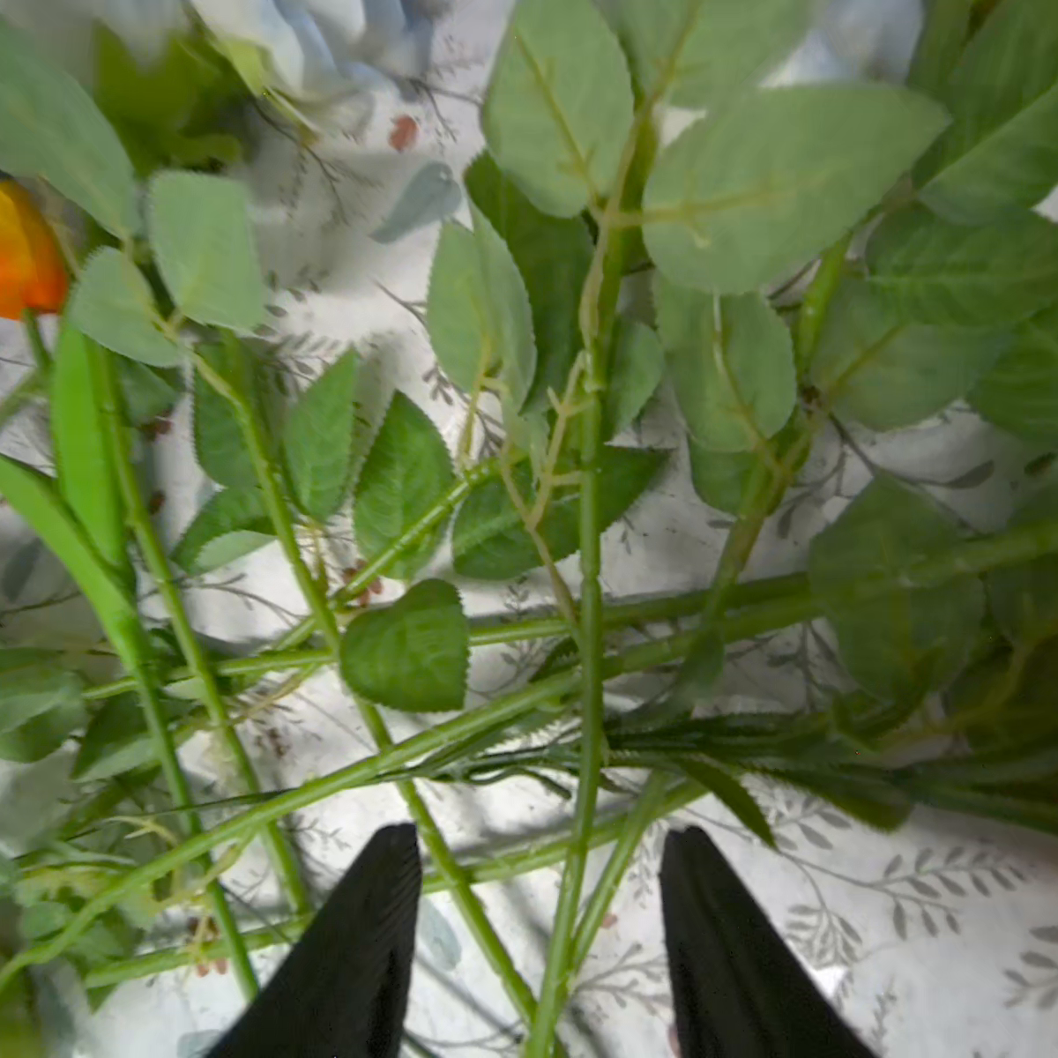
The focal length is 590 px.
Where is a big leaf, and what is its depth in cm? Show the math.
Position in the image: (768, 178)
Edge pixels: (742, 95), (832, 241)
Size in pixels = √((832 − 742)² + (241 − 95)²) = 172 px
Actual size ≈ 2.9 cm
Depth = focal length × actual size / size in pixels = 590 × 2.9 / 172 = 9.9 cm
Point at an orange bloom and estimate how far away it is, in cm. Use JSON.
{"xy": [3, 266], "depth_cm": 19.6}
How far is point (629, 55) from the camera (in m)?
0.112
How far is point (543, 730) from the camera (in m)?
0.157
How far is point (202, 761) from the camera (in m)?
0.198
